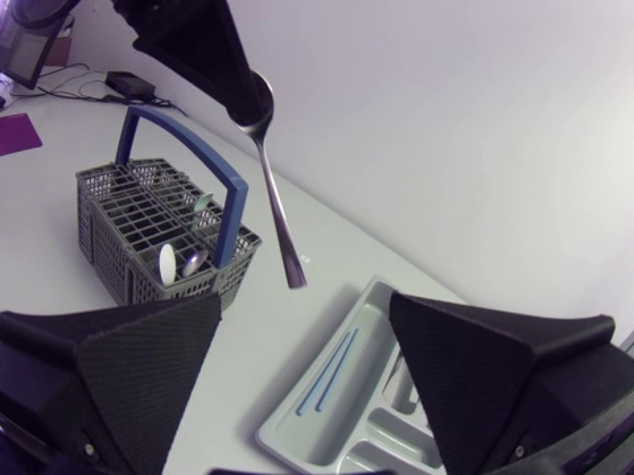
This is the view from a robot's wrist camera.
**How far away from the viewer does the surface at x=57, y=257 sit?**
around 29.9 cm

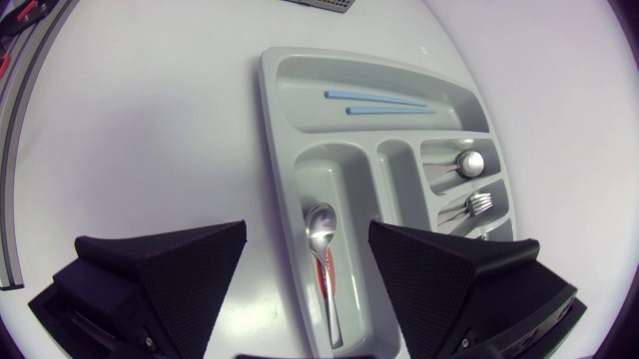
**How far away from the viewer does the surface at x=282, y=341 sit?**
around 13.7 cm

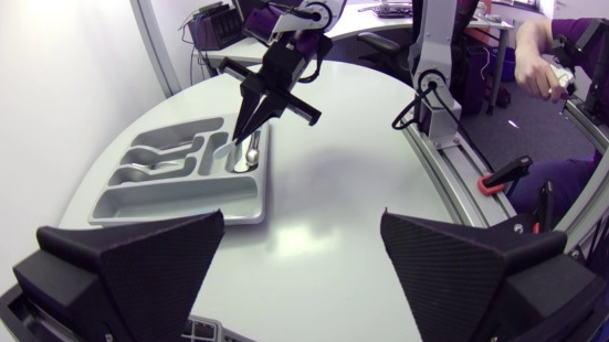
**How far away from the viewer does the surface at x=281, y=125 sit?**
around 54.0 cm

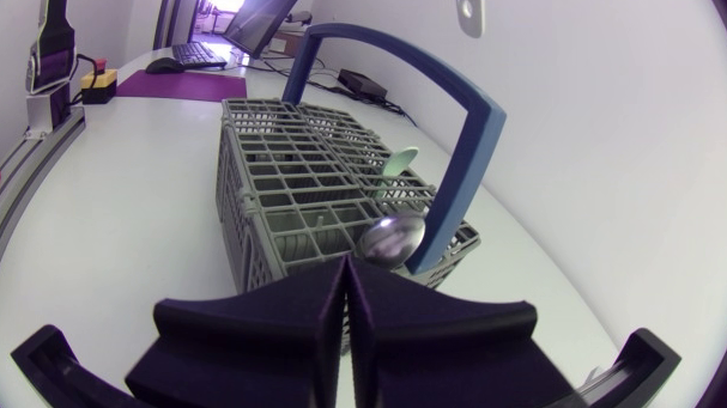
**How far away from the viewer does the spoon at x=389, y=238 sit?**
around 11.1 cm

